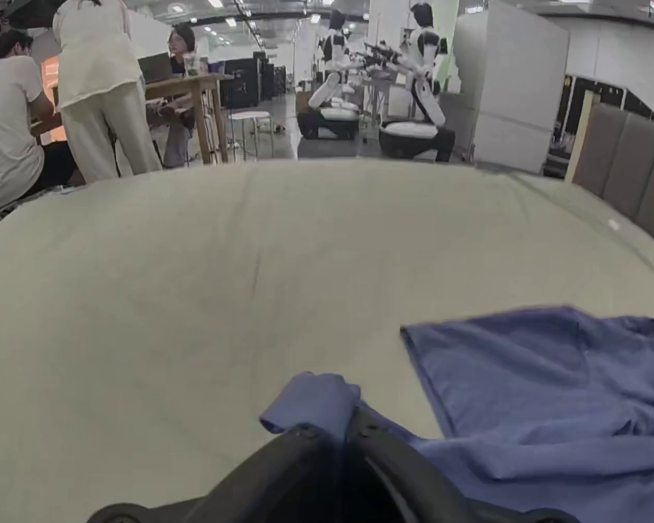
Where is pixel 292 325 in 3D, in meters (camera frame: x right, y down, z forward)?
(-0.032, 0.058, 0.267)

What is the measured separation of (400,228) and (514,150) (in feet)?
10.13

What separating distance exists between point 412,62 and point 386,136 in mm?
732

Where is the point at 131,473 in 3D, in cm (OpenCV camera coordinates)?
(-13.6, 14.1, 13.9)

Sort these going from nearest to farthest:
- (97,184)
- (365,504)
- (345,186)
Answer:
1. (365,504)
2. (345,186)
3. (97,184)

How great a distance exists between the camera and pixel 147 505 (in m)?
0.12

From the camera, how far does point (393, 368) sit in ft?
0.75

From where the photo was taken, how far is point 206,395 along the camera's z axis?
20.0cm

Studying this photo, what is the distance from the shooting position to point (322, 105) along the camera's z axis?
3255 millimetres

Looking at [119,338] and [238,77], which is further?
[238,77]

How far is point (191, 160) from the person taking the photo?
2473 millimetres

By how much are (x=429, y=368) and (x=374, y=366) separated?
47 millimetres

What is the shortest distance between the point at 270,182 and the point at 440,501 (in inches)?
23.34

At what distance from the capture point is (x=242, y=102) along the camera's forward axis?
6073 millimetres

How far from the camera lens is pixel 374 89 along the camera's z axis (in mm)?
3222

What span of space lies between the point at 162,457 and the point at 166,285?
0.658ft

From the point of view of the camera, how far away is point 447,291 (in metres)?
0.31

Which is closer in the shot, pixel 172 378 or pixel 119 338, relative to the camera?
pixel 172 378

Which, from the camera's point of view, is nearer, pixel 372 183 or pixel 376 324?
pixel 376 324

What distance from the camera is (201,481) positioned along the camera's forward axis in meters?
0.14

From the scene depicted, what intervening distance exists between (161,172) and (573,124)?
15.305 ft

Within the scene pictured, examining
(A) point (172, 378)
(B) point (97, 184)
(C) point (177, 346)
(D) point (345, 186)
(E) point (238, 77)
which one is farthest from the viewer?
(E) point (238, 77)

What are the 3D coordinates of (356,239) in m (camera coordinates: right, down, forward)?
(0.039, -0.030, 0.399)
